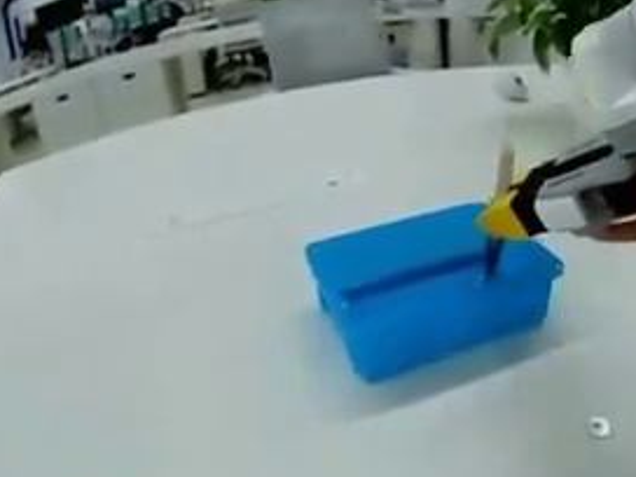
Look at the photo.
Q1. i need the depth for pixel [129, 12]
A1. 4.72 m

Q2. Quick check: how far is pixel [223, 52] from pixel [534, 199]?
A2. 4.84 m

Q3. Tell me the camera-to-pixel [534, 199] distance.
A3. 0.27 m

